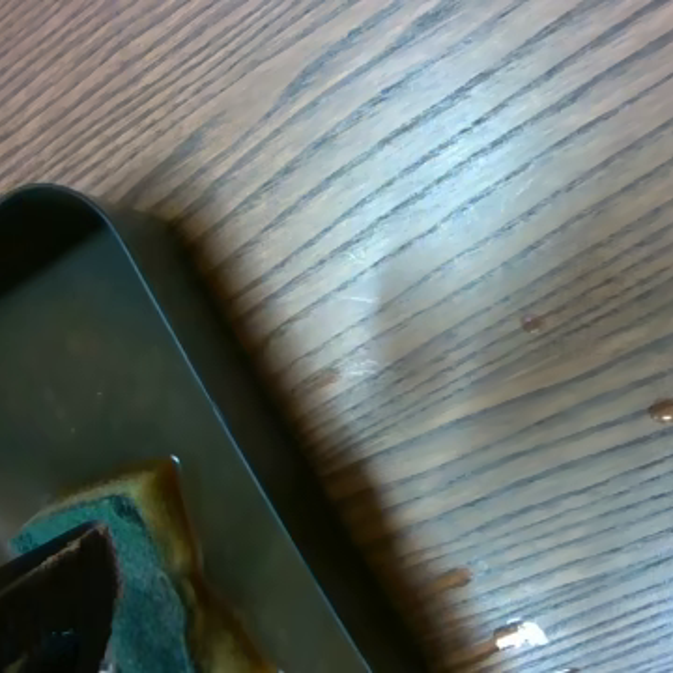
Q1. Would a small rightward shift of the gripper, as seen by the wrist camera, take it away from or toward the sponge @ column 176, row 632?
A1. away from

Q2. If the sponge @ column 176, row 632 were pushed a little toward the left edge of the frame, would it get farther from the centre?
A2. yes

